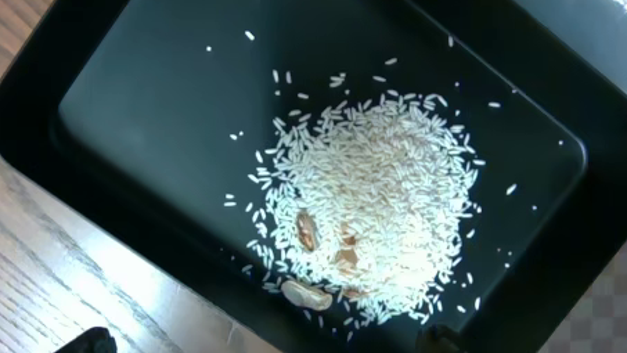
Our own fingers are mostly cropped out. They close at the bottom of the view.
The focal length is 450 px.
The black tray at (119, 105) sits 0.169 metres from the gripper's fingertips.
